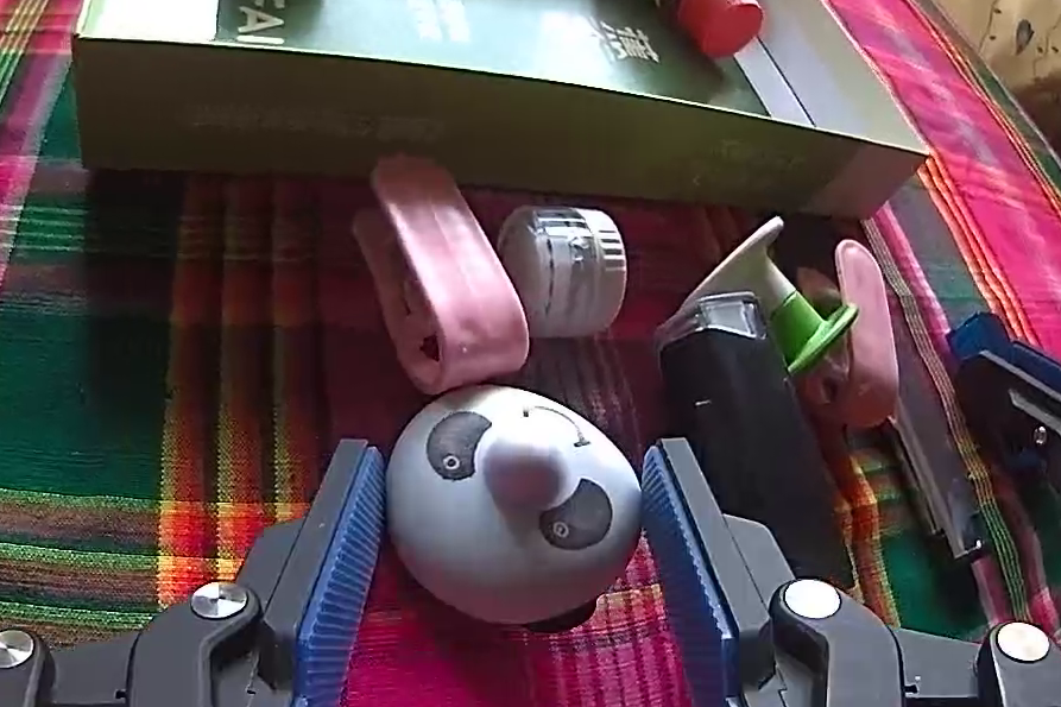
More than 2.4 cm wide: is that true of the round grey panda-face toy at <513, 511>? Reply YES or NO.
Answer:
YES
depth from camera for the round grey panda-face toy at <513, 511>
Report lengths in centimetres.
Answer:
10.8 cm
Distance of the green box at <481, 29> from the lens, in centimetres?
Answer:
21.8 cm
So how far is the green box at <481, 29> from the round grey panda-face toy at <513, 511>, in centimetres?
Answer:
15.7 cm
